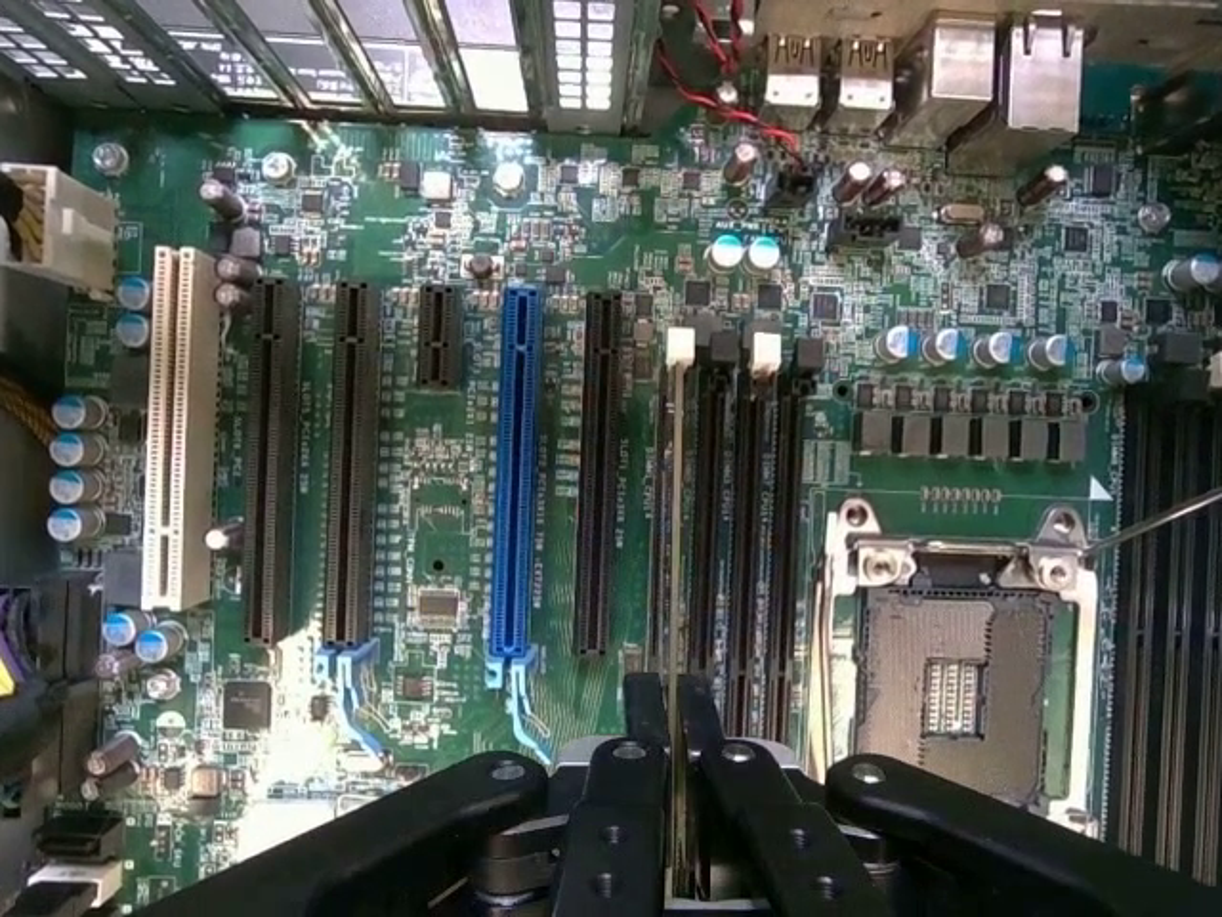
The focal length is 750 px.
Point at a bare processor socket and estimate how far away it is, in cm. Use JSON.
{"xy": [953, 669], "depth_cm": 19.5}
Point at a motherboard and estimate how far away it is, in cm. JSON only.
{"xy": [438, 574], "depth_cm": 19.2}
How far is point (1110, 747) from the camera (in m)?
0.198
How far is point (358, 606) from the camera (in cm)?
18.3
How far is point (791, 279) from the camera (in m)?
0.194
